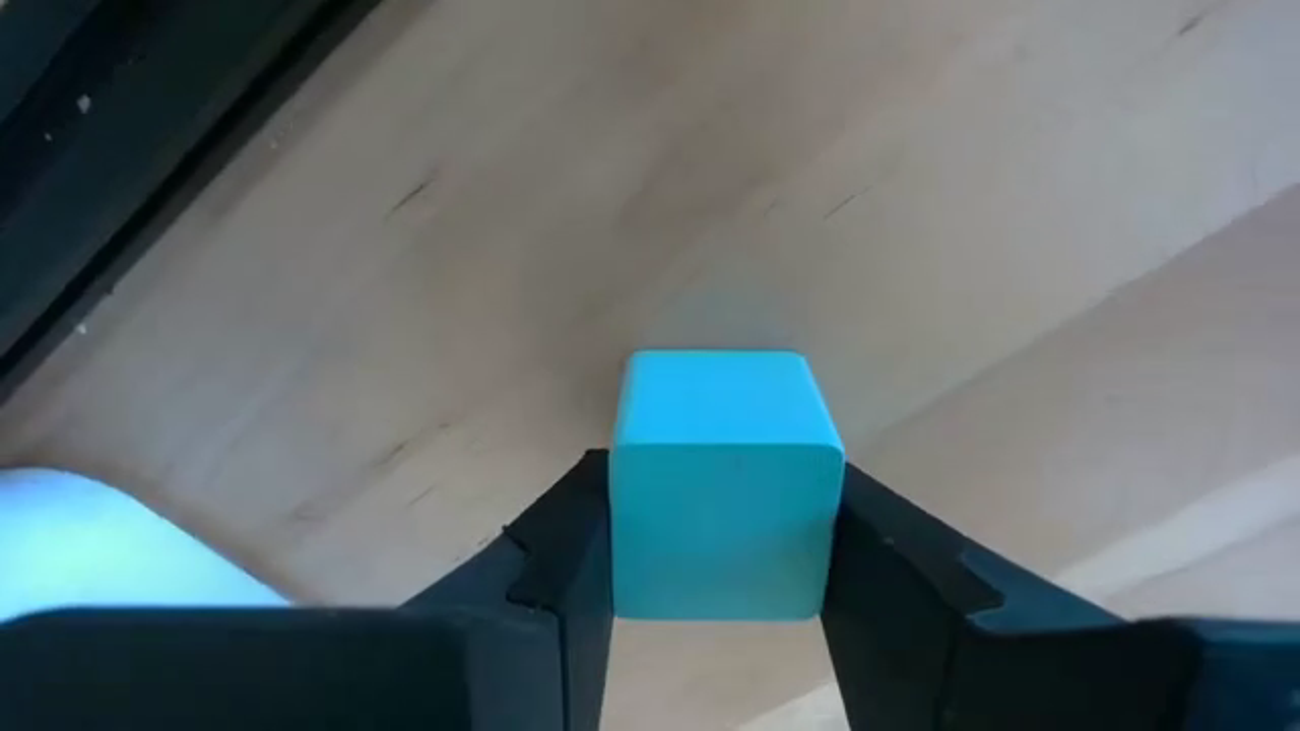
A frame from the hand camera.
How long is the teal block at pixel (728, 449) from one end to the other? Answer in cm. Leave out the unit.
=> 4
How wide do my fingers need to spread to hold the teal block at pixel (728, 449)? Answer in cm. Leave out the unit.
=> 3
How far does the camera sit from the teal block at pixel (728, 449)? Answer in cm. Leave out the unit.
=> 8
